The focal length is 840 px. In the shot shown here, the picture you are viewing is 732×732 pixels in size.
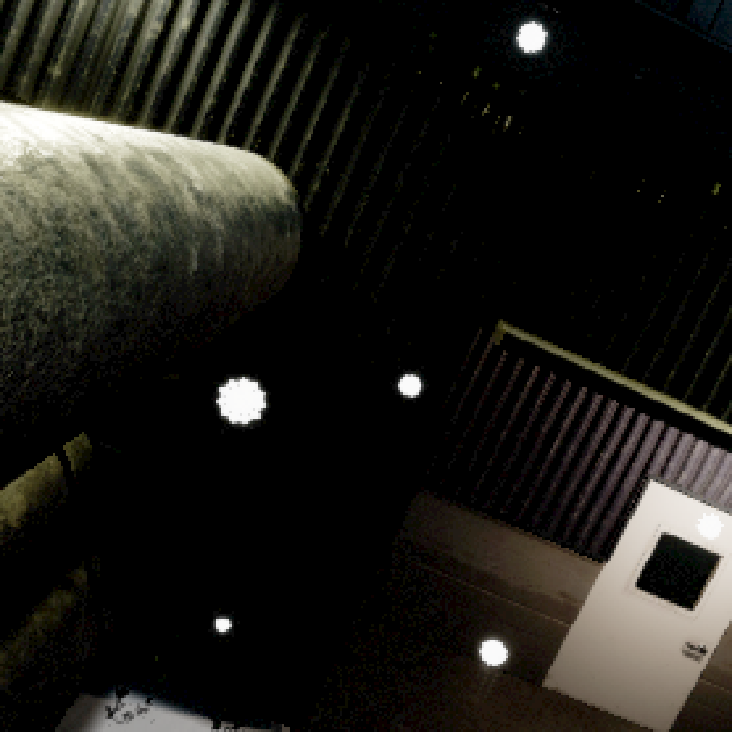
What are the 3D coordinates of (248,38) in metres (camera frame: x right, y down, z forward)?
(-0.72, -2.11, 5.55)

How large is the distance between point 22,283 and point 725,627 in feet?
27.5

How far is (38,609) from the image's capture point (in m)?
5.36

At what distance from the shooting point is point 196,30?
5572 mm

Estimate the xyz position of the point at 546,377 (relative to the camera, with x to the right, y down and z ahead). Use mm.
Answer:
(1751, 116, 7883)

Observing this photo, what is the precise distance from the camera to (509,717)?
781 centimetres

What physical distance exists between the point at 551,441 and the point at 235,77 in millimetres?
4407

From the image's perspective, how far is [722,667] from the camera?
8371 mm

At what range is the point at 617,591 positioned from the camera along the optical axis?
8311mm

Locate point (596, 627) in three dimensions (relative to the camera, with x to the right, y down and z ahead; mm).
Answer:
(2390, 2690, 8410)

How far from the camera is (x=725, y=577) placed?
8198mm

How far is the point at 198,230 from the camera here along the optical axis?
314 centimetres

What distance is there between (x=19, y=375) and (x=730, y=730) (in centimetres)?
899

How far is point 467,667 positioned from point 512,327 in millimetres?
4278

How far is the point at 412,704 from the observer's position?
7432 mm

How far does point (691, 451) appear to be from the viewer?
792 centimetres
